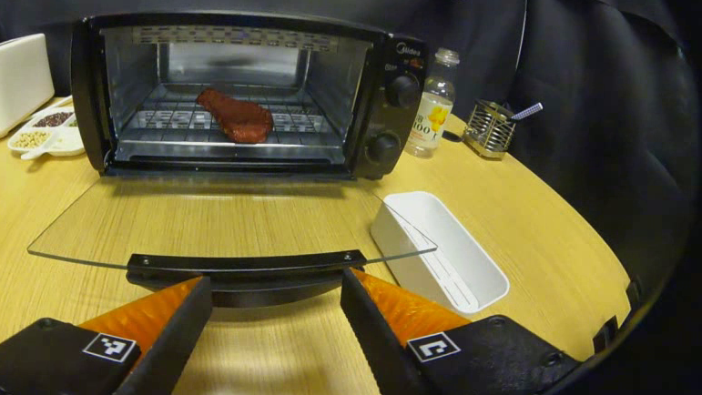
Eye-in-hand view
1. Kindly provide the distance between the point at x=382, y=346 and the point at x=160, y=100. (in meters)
0.408
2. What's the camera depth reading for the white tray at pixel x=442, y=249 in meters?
0.282
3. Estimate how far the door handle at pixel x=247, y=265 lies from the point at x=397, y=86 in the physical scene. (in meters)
0.221
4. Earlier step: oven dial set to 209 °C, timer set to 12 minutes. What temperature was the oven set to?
209 °C
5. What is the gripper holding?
nothing
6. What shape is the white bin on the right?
rectangular
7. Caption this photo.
An open toaster oven with a reddish-brown drumstick-shaped item inside sits on a wooden table.
